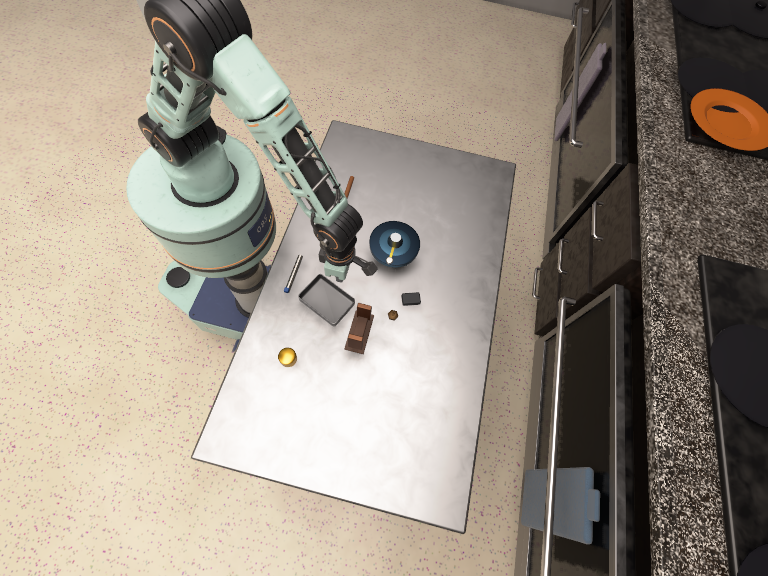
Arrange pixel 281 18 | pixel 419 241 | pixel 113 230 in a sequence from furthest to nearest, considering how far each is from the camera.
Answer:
pixel 281 18
pixel 113 230
pixel 419 241

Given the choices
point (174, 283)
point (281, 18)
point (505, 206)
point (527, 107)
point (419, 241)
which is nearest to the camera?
point (419, 241)

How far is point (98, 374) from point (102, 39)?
2.366 m

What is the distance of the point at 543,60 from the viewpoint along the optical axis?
300.5cm

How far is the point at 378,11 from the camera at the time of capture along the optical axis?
10.214ft

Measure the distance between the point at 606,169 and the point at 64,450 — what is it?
2535mm

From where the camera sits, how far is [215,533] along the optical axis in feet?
5.352

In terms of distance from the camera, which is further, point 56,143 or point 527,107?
point 527,107

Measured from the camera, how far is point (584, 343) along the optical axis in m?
1.481

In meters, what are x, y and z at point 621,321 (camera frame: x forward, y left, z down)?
(1.297, -0.757, 0.107)

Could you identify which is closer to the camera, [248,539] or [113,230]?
[248,539]

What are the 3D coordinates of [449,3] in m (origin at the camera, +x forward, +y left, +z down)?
(3.219, -0.518, -2.252)

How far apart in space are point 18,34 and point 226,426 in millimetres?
3374

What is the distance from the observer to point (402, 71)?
2.849 m

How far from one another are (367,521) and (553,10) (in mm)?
3777

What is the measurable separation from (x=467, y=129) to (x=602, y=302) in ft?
5.447

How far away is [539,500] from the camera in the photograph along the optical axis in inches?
56.41

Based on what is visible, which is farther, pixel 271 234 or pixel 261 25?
pixel 261 25

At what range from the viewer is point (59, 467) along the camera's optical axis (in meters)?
1.690

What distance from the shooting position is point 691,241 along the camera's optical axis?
49.69 inches

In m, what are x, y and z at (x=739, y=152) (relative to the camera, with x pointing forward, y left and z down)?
(1.430, -1.250, -0.476)

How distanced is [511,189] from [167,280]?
148.9cm

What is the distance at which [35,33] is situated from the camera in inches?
108.44
